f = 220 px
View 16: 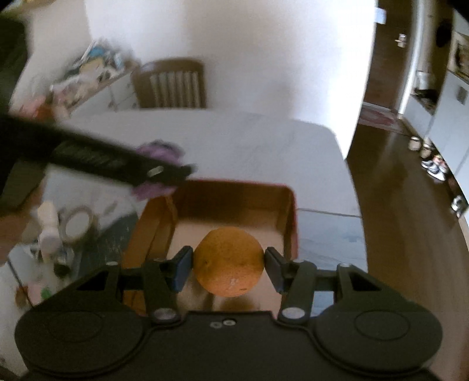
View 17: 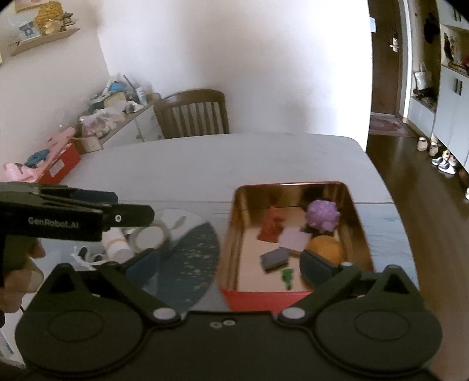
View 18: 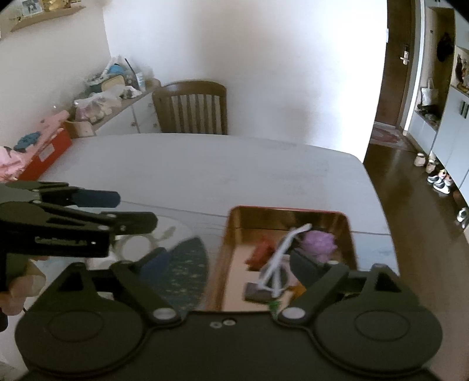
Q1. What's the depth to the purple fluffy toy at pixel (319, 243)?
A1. Around 277 mm

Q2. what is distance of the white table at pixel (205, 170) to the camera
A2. Around 500 mm

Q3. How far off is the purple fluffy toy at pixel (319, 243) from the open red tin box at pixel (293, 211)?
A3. Around 63 mm

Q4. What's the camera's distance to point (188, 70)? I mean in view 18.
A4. Around 1064 mm

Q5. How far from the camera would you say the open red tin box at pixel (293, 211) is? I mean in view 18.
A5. Around 315 mm

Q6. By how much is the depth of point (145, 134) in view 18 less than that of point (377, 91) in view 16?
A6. 1357 mm

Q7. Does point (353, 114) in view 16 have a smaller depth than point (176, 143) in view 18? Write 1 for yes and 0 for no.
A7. 0

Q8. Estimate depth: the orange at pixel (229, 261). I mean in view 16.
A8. Around 120 mm

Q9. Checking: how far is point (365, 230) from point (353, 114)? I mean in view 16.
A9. Around 671 mm

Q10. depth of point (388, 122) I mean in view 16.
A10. Around 1943 mm

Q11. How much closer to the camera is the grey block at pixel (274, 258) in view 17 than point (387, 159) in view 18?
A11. 1471 mm

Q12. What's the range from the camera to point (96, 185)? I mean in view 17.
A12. Around 578 mm

